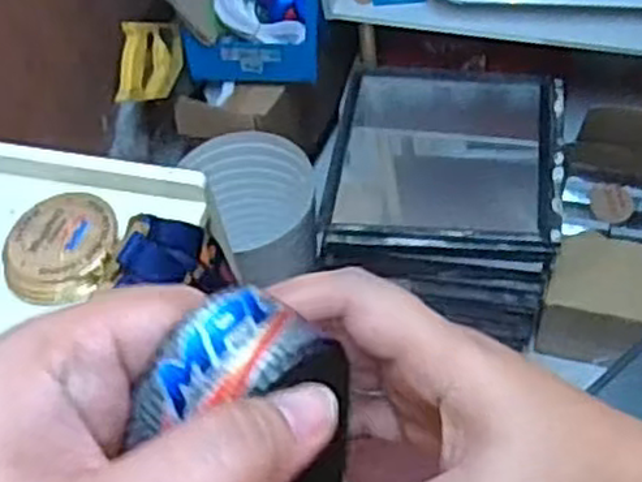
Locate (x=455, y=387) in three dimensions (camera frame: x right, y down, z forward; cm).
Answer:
(4.3, 4.5, 27.5)

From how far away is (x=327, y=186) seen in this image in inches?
52.01

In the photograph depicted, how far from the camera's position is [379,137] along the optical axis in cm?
160.5

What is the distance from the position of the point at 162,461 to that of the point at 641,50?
1.256 metres

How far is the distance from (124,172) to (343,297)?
0.484 meters

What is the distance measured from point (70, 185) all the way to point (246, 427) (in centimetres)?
58.6

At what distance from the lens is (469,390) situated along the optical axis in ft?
0.896

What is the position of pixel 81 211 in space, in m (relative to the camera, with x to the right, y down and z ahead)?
(-0.170, -0.025, 0.694)

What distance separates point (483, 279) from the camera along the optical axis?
1291mm

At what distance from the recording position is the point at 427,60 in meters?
1.564

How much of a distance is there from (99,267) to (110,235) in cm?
2.6

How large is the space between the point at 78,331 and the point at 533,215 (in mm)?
1083

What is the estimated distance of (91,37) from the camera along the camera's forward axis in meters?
1.432

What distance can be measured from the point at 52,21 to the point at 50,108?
0.126 meters

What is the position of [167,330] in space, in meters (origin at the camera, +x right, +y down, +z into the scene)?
(-0.033, 0.020, 0.215)

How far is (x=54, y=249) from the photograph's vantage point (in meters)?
0.681

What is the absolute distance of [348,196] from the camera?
5.229 feet

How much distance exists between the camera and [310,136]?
58.89 inches
